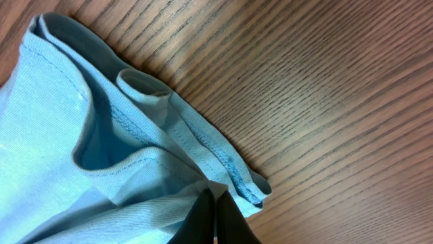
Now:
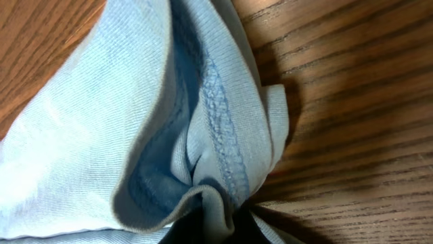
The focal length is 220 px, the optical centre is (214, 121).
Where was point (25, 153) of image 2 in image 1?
out of view
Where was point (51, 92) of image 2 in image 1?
out of view
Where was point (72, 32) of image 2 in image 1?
out of view
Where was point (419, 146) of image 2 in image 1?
[192, 74]
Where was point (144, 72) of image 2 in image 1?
[35, 86]
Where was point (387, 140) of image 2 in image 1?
[178, 77]
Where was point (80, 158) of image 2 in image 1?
[20, 164]
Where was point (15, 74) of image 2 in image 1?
out of view
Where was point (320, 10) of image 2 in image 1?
[112, 23]
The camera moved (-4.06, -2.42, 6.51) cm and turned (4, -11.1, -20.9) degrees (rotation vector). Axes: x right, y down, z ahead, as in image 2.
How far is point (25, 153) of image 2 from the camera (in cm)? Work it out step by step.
In image 1: out of view, so can't triangulate
Depth: about 14.4 cm
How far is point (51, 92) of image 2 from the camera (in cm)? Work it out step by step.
In image 1: out of view, so can't triangulate
Depth: about 10.9 cm
